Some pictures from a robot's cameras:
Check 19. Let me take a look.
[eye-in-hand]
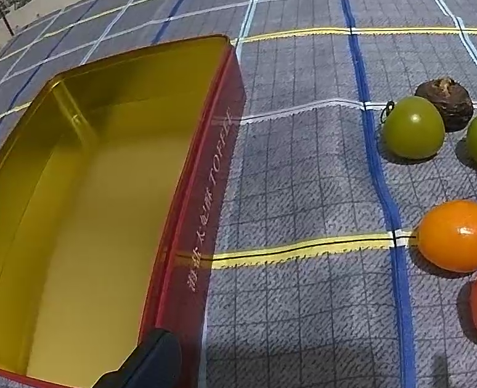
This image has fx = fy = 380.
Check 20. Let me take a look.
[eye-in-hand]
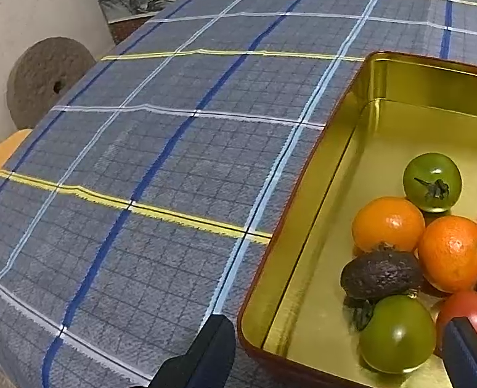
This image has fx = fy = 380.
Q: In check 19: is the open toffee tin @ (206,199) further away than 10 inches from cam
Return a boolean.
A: false
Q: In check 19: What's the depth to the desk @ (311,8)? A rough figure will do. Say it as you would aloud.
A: fourteen inches
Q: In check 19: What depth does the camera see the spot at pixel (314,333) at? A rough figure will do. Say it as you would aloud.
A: six inches
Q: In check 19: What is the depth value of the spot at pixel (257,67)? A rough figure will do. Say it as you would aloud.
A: twelve inches
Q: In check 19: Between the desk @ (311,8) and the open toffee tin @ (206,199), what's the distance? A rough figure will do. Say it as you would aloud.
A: eleven inches
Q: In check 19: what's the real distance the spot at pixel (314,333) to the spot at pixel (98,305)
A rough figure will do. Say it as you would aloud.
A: five inches
